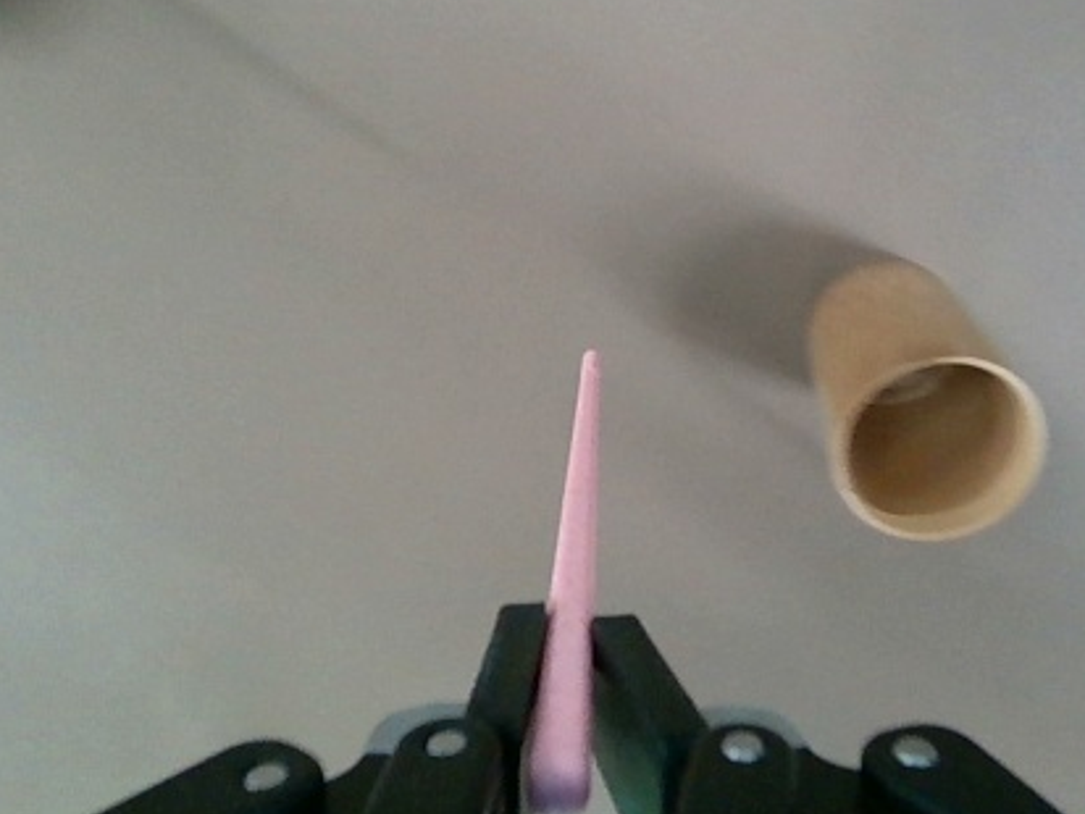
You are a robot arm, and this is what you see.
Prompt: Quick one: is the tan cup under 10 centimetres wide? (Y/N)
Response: Y

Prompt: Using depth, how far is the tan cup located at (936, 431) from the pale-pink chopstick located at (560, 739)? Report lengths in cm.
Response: 37.2

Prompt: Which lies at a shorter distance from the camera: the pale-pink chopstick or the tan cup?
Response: pale-pink chopstick

